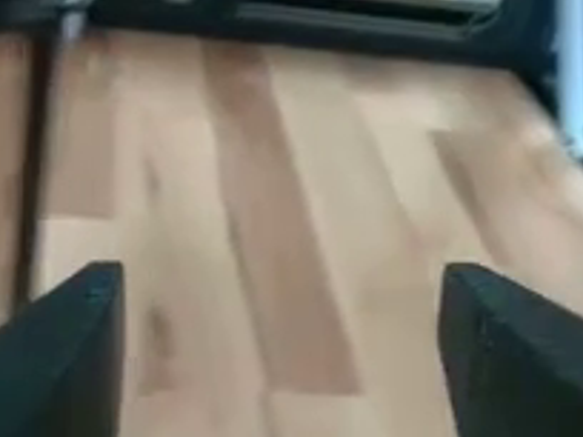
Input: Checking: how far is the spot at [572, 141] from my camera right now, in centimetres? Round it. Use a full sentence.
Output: The estimated depth of the spot at [572, 141] from the camera is 59 cm.
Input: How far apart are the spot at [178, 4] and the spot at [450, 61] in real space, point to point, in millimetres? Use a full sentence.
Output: Going straight from the spot at [178, 4] to the spot at [450, 61] covers 194 mm.
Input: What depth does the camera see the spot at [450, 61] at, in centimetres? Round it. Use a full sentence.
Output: Relative to the camera, the spot at [450, 61] sits at a depth of 65 cm.
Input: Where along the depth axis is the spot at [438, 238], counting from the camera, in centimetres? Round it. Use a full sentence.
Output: The camera is separated from the spot at [438, 238] by 48 cm.
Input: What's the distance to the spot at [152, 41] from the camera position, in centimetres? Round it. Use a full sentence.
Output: From the viewpoint of this photo, the spot at [152, 41] is 59 cm away.
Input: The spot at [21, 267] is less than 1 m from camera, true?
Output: yes
